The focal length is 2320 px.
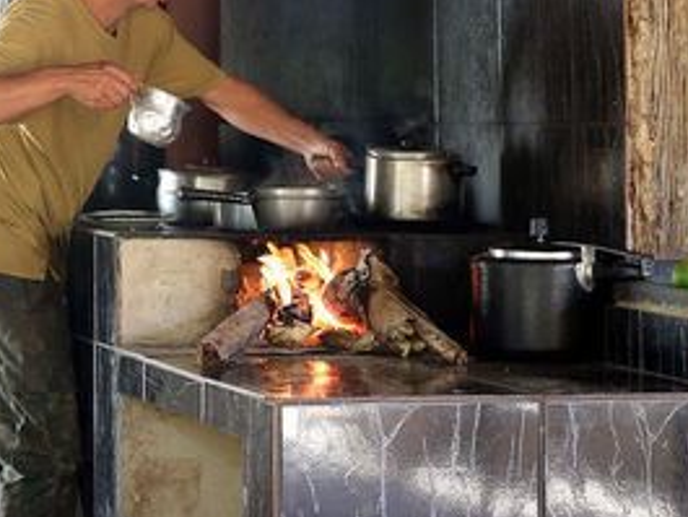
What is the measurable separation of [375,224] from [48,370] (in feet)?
3.46

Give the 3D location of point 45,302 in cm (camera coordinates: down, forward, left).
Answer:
(12, 650, 84)

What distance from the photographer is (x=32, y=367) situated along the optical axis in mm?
6443

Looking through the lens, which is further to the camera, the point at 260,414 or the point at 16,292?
the point at 16,292

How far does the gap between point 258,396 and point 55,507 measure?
1455 mm

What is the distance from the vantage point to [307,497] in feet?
16.8

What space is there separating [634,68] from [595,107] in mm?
289

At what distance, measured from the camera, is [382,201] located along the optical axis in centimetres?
676

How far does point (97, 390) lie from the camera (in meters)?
6.58

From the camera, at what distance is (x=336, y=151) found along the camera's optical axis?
6.76 metres

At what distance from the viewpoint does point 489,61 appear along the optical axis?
7093 millimetres

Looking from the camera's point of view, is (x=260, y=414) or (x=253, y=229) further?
(x=253, y=229)

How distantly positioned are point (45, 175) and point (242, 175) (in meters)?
0.70

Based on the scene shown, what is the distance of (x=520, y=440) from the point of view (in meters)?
5.24

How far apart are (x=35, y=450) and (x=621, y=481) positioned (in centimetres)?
186

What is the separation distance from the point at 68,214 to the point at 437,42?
1618mm

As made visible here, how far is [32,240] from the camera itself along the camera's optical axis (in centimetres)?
643

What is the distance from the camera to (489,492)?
5.23 meters

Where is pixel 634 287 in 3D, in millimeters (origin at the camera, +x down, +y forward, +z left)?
(73, 6025, -744)

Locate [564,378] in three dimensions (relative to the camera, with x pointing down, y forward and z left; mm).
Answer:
(291, 5721, -537)

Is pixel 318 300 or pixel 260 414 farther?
pixel 318 300
